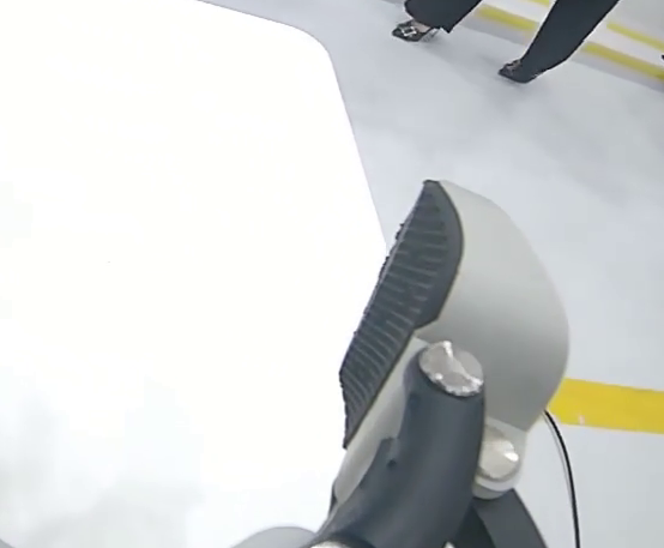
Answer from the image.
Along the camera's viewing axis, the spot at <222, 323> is 27.2 centimetres out.
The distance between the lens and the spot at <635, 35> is 273.3 centimetres.
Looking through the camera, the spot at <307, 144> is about 37.2 centimetres away.
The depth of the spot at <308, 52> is 44.0 centimetres.
